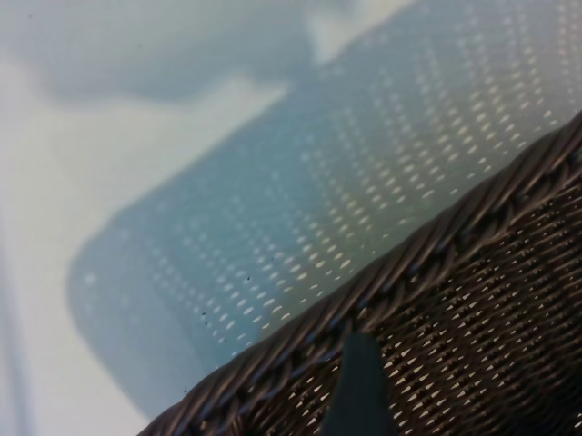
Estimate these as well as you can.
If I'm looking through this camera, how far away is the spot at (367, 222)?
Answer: 23.3 centimetres
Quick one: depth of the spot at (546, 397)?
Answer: 24.6 centimetres
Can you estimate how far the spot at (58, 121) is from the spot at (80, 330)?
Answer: 9.4 centimetres
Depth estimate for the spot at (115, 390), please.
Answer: 21.9 centimetres
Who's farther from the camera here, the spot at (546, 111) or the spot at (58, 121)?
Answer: the spot at (546, 111)
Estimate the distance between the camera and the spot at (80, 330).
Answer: 21.4 centimetres
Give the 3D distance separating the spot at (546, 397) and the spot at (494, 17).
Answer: 19.5 centimetres
